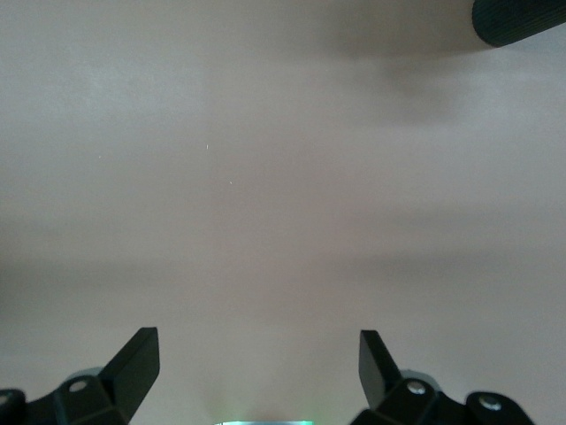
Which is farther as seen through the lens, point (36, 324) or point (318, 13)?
point (36, 324)

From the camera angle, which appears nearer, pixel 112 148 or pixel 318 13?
pixel 318 13

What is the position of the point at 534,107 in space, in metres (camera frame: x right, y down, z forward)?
(0.393, -0.167, 0.534)

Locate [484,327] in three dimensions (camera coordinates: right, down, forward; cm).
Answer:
(36.3, 20.6, 61.9)

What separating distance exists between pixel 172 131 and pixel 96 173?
14.2 centimetres

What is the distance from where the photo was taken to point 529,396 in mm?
651

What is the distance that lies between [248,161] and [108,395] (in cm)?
45.7

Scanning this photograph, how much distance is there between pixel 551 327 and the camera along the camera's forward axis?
620mm

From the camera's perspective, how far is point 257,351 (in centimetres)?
62.5

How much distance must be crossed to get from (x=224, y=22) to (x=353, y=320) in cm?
52.9

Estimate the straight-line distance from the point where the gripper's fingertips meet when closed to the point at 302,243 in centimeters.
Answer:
41.7

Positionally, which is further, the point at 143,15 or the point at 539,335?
the point at 539,335

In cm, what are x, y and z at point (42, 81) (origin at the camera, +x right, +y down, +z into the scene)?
(-36.8, -20.2, 51.5)

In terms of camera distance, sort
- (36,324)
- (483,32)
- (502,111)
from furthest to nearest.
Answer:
(36,324) > (502,111) > (483,32)

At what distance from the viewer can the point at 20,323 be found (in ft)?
1.986

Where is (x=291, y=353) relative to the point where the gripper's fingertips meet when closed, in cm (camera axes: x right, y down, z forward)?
(2.2, 19.7, 46.3)

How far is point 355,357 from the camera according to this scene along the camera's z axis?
63.0 centimetres

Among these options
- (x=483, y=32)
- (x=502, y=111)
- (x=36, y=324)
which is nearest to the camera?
(x=483, y=32)

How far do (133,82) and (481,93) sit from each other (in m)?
0.537

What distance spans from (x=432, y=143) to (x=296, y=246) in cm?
27.6

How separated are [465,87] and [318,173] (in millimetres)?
262

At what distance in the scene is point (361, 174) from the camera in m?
0.554

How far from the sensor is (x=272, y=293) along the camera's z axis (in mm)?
599

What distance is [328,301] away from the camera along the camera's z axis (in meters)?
0.604

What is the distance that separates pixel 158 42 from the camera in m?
0.505

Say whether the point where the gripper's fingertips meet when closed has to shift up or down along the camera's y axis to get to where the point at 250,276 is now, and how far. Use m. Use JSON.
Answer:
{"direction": "down", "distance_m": 0.049}

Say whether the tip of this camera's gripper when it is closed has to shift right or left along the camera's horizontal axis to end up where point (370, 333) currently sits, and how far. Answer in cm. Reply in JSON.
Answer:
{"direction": "right", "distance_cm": 4.6}
